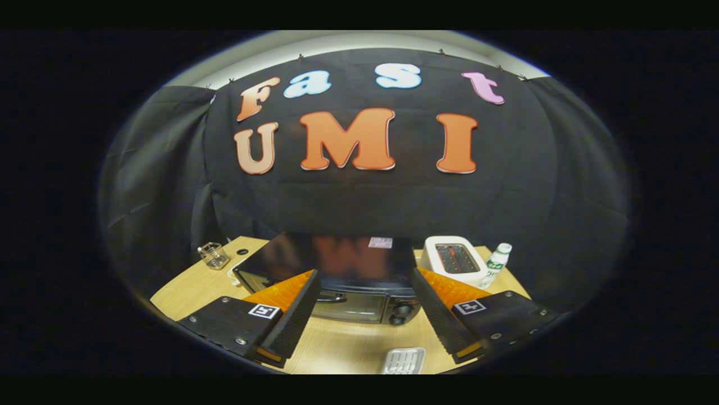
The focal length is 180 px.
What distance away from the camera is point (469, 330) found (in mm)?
53

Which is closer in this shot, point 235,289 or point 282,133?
point 235,289

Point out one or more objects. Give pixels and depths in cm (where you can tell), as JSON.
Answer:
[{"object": "small silvery tray", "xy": [404, 361]}, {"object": "wooden table", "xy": [337, 343], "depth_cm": 28.9}, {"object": "white pop-up toaster", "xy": [454, 260], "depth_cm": 38.8}, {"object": "clear glass holder", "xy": [213, 255]}, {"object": "green label", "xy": [495, 265], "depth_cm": 34.9}, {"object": "black toaster oven", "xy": [337, 270], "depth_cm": 33.3}]

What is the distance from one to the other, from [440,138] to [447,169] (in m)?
0.14

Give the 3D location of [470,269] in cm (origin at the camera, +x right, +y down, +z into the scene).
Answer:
(23.5, 15.2, 34.1)

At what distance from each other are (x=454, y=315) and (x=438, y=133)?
697mm

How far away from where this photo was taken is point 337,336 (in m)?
0.31

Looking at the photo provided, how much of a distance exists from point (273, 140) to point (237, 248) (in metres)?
0.60

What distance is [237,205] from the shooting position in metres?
0.89

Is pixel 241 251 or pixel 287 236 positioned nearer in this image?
pixel 287 236

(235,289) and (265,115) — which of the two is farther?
(265,115)

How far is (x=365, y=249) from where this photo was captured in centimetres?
41.3

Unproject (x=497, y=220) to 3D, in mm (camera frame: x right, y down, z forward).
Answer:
(611, 54, 682)

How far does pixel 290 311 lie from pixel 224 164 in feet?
3.61

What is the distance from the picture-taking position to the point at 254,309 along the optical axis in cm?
6.9

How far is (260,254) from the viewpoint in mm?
376

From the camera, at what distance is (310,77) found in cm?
57.0

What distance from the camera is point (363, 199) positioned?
73.6 centimetres
